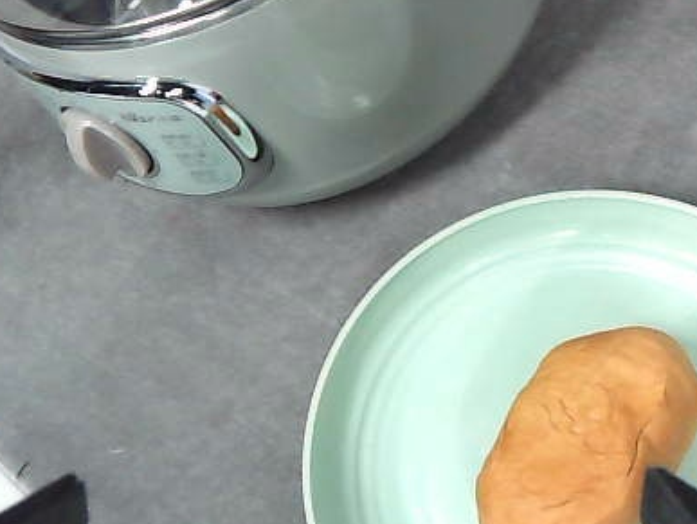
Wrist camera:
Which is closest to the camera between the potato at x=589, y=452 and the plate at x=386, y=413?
The potato is closest.
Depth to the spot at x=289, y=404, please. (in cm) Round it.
Its depth is about 35 cm.
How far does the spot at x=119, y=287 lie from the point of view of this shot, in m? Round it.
It's roughly 0.41 m from the lens.
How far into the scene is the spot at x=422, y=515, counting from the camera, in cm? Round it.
Depth: 31 cm.
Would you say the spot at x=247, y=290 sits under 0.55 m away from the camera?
Yes
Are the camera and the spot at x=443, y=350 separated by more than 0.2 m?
Yes
